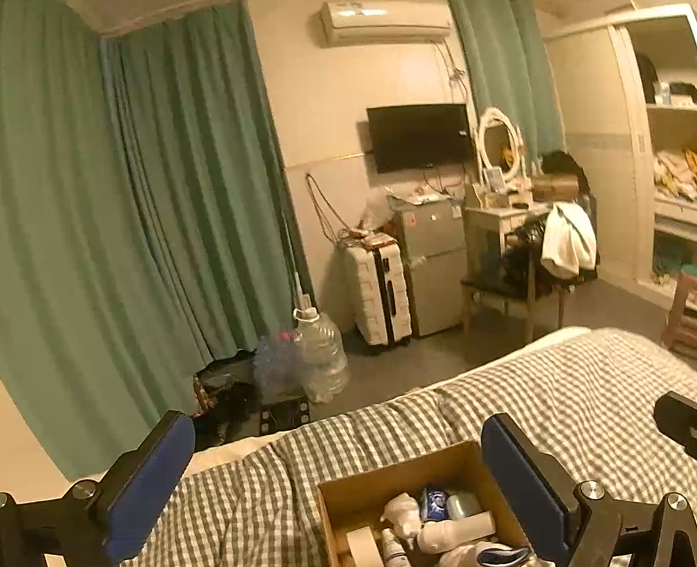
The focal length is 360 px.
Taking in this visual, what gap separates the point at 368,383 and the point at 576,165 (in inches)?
85.52

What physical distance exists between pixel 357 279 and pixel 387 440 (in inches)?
58.85

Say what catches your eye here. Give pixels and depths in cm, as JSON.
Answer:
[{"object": "blue packet", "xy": [434, 503], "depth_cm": 40.9}, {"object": "brown cardboard box", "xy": [351, 491], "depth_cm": 41.3}, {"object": "white tube", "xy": [397, 558], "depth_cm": 33.8}, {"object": "white bottle", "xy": [458, 532], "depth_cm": 34.8}, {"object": "rolled sock", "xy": [483, 558], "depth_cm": 27.4}, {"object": "tape roll", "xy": [365, 552], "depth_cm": 33.4}]

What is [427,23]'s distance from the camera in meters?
1.746

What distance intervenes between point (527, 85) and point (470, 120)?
1.980 feet

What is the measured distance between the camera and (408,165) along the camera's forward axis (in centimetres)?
213.7

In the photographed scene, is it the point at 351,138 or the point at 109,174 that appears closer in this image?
the point at 109,174

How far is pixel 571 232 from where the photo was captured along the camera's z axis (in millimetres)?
1253

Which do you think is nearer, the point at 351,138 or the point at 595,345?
the point at 595,345

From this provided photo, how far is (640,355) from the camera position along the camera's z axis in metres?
0.609

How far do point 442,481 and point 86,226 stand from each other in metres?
1.557

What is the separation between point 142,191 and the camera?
5.781ft

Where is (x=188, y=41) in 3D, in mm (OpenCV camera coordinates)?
(-928, -1473, 1598)

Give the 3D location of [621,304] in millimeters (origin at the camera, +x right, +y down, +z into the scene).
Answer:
(1944, 101, 1977)

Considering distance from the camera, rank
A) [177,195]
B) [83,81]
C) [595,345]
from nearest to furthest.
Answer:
[595,345] < [83,81] < [177,195]

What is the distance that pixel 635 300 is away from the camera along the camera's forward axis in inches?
77.26

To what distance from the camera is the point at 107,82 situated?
4.710 ft

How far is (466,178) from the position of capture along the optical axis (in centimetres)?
226.2
